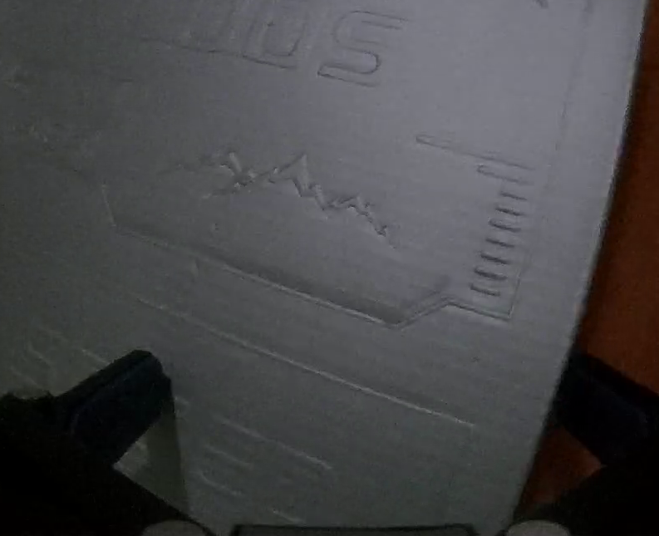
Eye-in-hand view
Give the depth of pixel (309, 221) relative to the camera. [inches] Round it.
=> 5 inches.
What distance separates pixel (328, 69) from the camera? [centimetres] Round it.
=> 12 centimetres.
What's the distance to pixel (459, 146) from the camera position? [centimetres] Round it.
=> 12 centimetres.
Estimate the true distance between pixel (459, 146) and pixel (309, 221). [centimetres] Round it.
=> 3 centimetres.
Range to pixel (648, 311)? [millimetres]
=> 120 millimetres.
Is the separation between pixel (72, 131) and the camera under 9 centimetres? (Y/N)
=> N.
